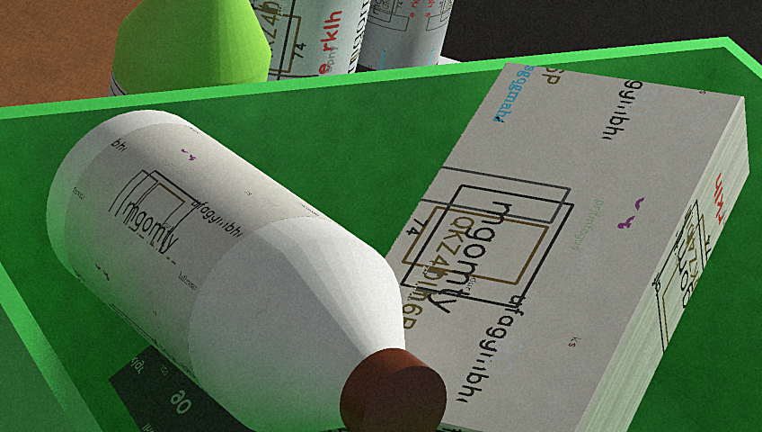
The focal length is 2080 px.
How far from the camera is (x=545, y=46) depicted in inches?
56.84

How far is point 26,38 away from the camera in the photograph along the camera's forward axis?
2.383 m

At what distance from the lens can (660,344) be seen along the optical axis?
72.7cm

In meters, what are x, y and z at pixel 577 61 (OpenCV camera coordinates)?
(0.082, -0.065, 0.872)

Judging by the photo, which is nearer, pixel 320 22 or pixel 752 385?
pixel 752 385

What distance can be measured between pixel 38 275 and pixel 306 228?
180mm

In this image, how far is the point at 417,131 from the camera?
85.0cm

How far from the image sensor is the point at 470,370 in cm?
68.9

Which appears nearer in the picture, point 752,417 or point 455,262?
point 455,262

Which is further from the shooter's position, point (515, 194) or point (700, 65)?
point (700, 65)

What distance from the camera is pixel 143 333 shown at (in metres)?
0.693

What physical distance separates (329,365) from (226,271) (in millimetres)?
47

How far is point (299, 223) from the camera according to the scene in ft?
2.150

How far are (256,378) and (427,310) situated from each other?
96 mm

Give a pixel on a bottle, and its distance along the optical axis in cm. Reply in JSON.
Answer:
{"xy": [238, 281], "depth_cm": 63.9}

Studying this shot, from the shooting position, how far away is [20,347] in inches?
25.38

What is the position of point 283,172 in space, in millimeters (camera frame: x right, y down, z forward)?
(-39, -17, 827)

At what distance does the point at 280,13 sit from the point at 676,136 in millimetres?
293
